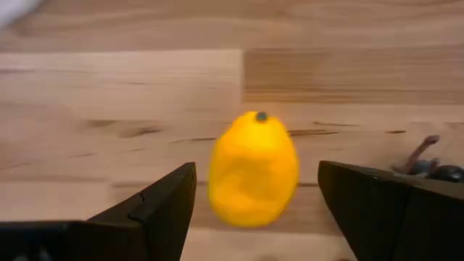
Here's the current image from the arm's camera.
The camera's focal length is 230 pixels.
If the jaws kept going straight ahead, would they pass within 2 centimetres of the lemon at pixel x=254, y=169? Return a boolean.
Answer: true
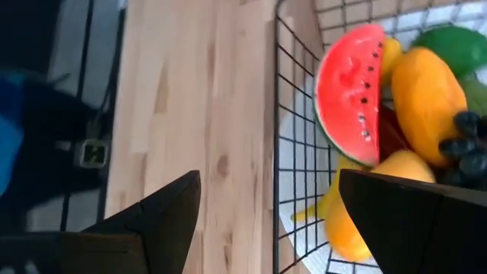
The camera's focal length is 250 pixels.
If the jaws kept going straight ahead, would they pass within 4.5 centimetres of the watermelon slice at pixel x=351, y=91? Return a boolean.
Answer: false
